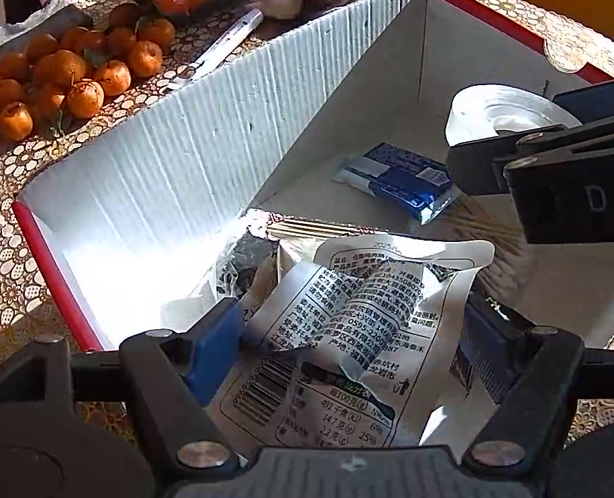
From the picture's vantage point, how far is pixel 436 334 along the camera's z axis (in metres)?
0.133

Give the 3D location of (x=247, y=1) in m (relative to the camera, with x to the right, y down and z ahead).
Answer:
(-0.068, -0.262, 0.489)

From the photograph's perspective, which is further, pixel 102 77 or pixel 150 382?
pixel 102 77

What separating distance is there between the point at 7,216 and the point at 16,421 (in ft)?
1.101

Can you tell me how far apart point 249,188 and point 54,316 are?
0.493 ft

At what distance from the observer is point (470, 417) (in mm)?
227

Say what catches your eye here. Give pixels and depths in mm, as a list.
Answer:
- tape roll (498, 109): 180 mm
- crinkly white snack packet (357, 330): 135 mm
- cardboard box (196, 156): 261 mm

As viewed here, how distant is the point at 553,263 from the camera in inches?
10.83

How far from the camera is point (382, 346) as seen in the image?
0.437 feet

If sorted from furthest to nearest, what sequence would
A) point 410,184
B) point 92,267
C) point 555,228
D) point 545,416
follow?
1. point 410,184
2. point 92,267
3. point 555,228
4. point 545,416

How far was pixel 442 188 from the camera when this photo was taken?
0.270 m

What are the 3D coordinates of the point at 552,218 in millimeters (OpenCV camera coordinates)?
(53, -6, 100)

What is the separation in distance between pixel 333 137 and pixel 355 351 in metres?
0.219

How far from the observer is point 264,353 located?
0.139 meters

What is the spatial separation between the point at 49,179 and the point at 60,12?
0.417 meters

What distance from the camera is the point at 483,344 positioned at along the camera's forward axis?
0.117 metres

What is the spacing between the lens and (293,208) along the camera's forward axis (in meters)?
0.317

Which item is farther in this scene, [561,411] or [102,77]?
[102,77]
